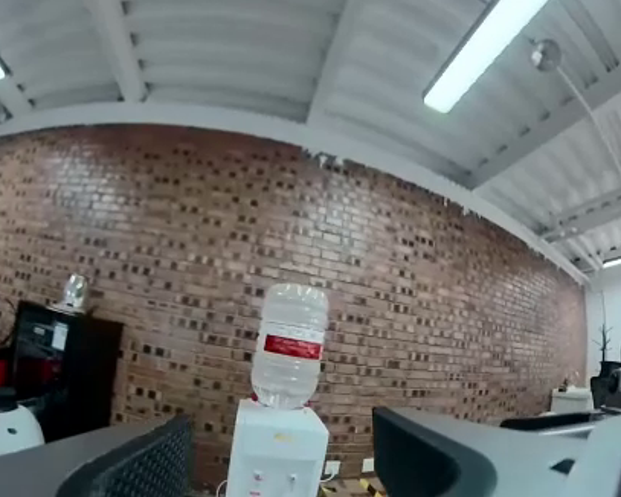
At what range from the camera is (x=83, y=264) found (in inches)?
39.31

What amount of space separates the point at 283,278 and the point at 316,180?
0.736 m

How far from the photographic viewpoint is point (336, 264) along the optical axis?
4.681ft

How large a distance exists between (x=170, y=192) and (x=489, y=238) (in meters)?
2.675

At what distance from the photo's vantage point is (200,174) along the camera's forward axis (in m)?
1.397

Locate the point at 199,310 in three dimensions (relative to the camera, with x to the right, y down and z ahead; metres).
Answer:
(-0.597, 0.317, 1.111)

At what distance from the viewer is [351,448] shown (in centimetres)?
104.4

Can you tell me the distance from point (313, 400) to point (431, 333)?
94.1 centimetres

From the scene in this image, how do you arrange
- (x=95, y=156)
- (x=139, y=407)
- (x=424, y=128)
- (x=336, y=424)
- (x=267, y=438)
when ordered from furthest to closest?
1. (x=424, y=128)
2. (x=95, y=156)
3. (x=336, y=424)
4. (x=139, y=407)
5. (x=267, y=438)

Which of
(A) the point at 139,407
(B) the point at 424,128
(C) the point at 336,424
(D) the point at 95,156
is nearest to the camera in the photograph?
(A) the point at 139,407

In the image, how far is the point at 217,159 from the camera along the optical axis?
4.819 feet

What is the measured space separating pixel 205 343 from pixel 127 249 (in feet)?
2.387

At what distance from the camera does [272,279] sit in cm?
128.1

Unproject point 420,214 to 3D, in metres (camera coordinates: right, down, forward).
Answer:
(0.863, -0.290, 1.787)

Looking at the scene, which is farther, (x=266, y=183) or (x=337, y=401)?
(x=266, y=183)

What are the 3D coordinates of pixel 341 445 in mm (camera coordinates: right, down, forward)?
(212, 1137, 1037)

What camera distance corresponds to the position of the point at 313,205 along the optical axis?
153.1cm

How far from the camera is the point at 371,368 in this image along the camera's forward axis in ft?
4.122

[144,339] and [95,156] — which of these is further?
[95,156]

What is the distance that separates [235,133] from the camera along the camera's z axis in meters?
1.587

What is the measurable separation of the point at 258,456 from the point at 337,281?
1.035 m

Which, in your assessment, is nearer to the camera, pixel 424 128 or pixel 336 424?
pixel 336 424

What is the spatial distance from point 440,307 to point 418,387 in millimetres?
598
